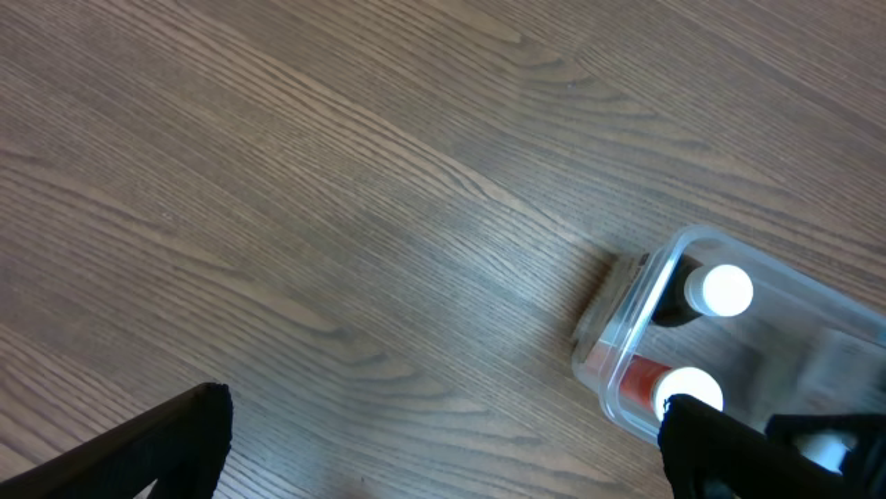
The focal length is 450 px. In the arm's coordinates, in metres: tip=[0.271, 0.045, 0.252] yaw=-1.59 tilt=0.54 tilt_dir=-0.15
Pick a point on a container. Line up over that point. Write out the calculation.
Container: pixel (792, 355)
Where the gripper would land: (417, 319)
Error right in the image ≈ 0.313 m
Error up in the image ≈ -0.030 m
Image right, in the arm's axes = (cos(yaw), sin(yaw)) = (cos(-1.59), sin(-1.59)) = (-0.019, -1.000)
Image up, in the arm's axes = (-sin(yaw), cos(yaw)) = (1.000, -0.019)
Move = error right × image right + error up × image up = 0.313 × (-0.019, -1.000) + (-0.030) × (1.000, -0.019) = (-0.036, -0.312) m
Target = tip + move = (0.271, 0.045) + (-0.036, -0.312) = (0.235, -0.267) m
Length of the move = √((-0.036)² + (-0.312)²) = 0.314 m
Lined up before the move (within 0.02 m)? 0.314 ≥ 0.02, so no
